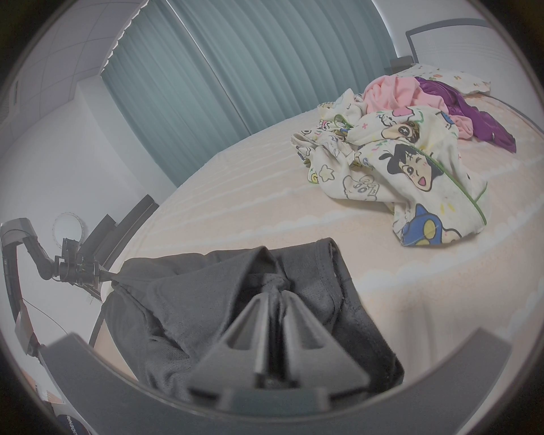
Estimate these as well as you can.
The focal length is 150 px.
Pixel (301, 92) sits 44 inches from the camera.
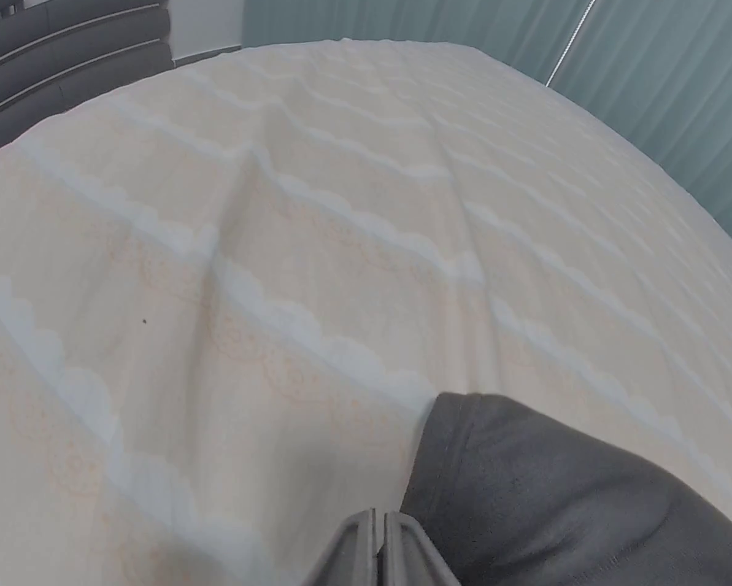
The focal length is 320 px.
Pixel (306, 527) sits 3 inches from the camera.
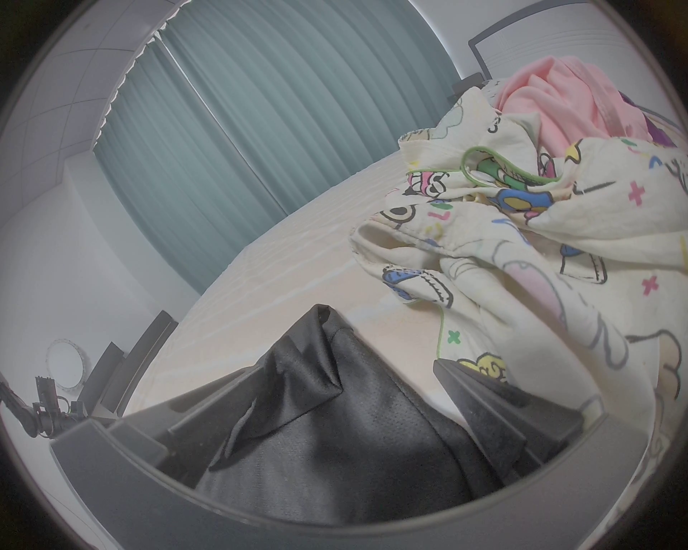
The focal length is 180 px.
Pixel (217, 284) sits 29 inches from the camera.
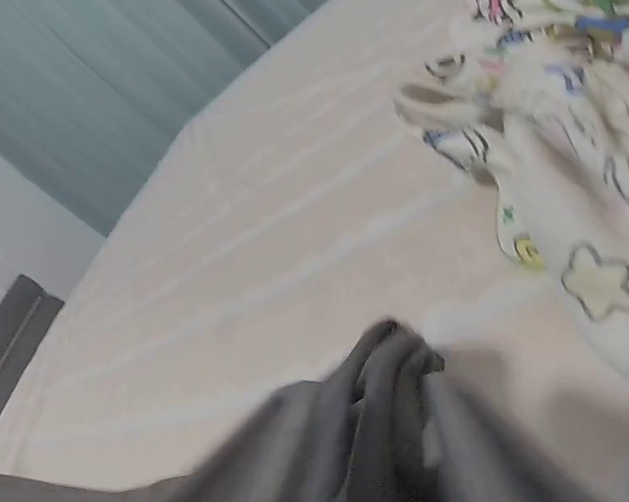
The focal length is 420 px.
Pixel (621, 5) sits 4 inches from the camera.
